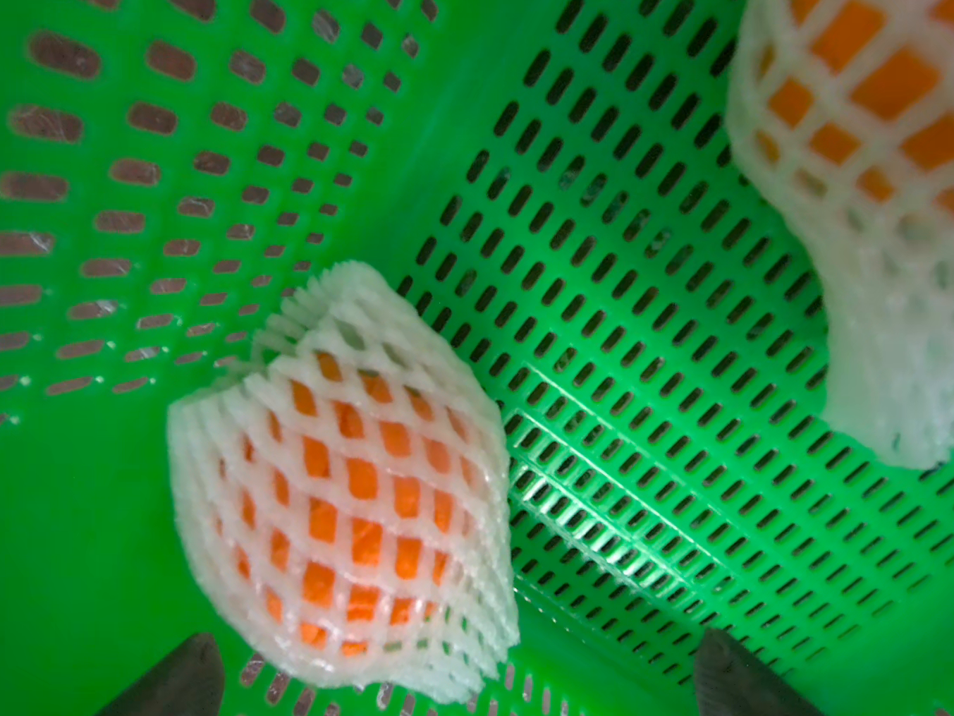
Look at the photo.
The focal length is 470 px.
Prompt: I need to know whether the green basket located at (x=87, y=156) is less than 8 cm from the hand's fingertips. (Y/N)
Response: N

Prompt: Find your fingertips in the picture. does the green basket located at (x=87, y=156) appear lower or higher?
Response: higher

